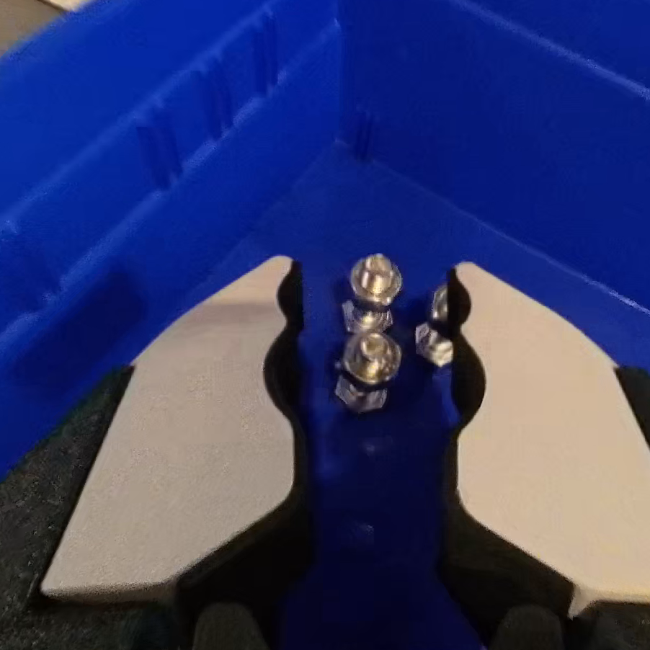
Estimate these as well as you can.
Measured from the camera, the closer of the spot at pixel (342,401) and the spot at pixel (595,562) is the spot at pixel (595,562).
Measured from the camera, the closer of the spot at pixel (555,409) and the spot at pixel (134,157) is the spot at pixel (555,409).
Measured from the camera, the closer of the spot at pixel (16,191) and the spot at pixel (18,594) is the spot at pixel (18,594).
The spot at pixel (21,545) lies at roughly seven centimetres from the camera.
